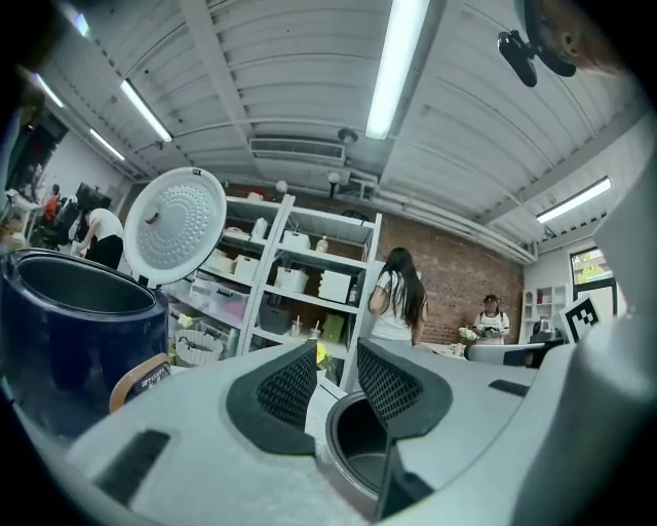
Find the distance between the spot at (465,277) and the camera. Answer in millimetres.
Looks like 2156 millimetres.
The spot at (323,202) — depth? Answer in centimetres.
226.8 centimetres or so.
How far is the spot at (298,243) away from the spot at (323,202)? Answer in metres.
Around 1.090 metres, point to point.
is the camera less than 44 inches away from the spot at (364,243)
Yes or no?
No
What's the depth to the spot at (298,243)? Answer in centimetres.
Looks like 148.0 centimetres.
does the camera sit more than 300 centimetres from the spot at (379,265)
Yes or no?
No
